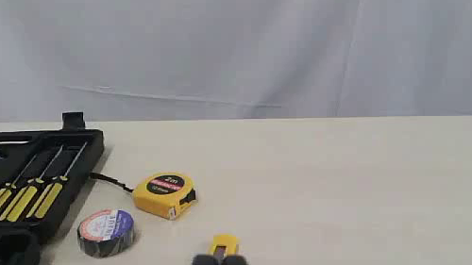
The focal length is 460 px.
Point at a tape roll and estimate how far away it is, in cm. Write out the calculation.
Pixel: (106, 233)
Edges: (78, 242), (133, 224)
Size in the image = sqrt((133 - 78)^2 + (242 - 224)^2) = 58 px
Real size ≈ 5.2 cm
Distance from the camera = focal length * real size / size in the image = 460 * 5.2 / 58 = 41.2 cm
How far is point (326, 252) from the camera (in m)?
0.42
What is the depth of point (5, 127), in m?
0.73
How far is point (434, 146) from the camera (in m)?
0.58
